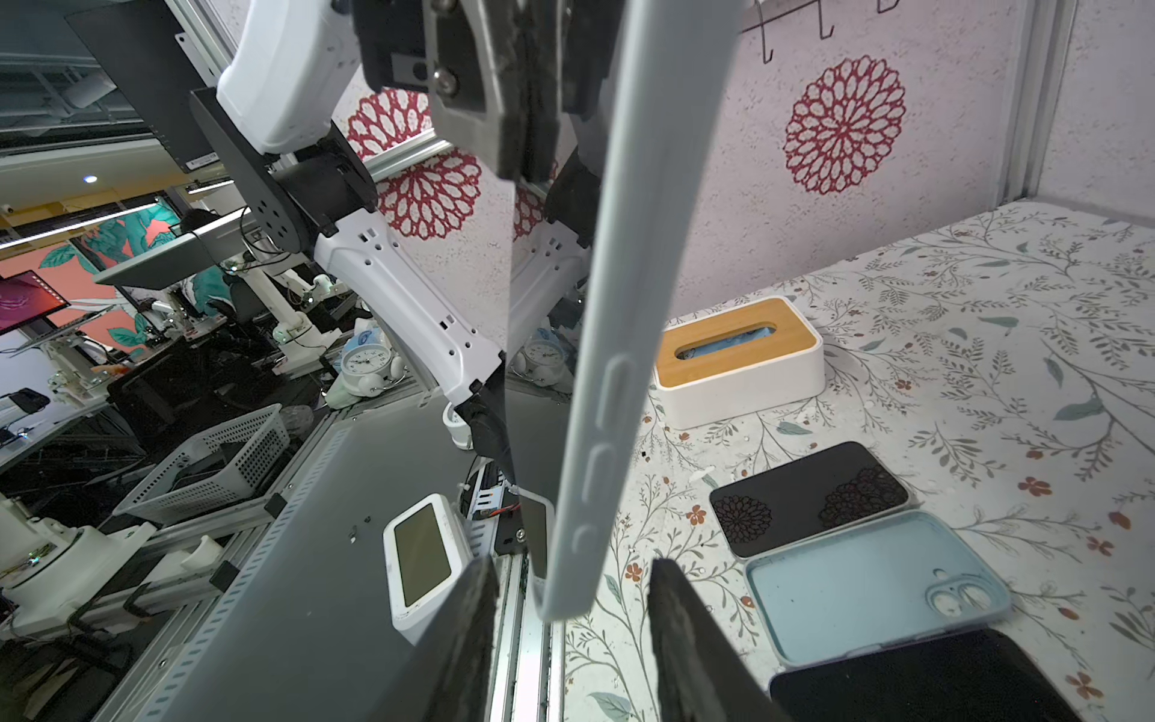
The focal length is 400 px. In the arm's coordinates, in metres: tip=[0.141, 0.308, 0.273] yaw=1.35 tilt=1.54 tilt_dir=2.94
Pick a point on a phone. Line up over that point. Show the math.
Phone: pixel (832, 487)
Where the gripper would land: below the image
Error right in the image ≈ 0.152 m
Error up in the image ≈ 0.203 m
Image right, in the arm's axes = (cos(yaw), sin(yaw)) = (cos(1.35), sin(1.35)) = (0.219, 0.976)
Image up, in the arm's axes = (-sin(yaw), cos(yaw)) = (-0.976, 0.219)
Move = error right × image right + error up × image up = 0.152 × (0.219, 0.976) + 0.203 × (-0.976, 0.219) = (-0.165, 0.193) m
Goal = tip + move = (0.141, 0.308) + (-0.165, 0.193) = (-0.024, 0.501) m
Length of the move = √((-0.165)² + 0.193²) = 0.254 m
Lined up to begin with (within 0.02 m)? 0.254 ≥ 0.02, so no
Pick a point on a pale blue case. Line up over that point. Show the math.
Pale blue case: pixel (848, 590)
Where the gripper would land: below the image
Error right in the image ≈ 0.123 m
Error up in the image ≈ 0.128 m
Image right, in the arm's axes = (cos(yaw), sin(yaw)) = (cos(1.35), sin(1.35)) = (0.219, 0.976)
Image up, in the arm's axes = (-sin(yaw), cos(yaw)) = (-0.976, 0.219)
Move = error right × image right + error up × image up = 0.123 × (0.219, 0.976) + 0.128 × (-0.976, 0.219) = (-0.098, 0.148) m
Goal = tip + move = (0.141, 0.308) + (-0.098, 0.148) = (0.043, 0.456) m
Length of the move = √((-0.098)² + 0.148²) = 0.178 m
Lined up to begin with (within 0.02 m)? 0.178 ≥ 0.02, so no
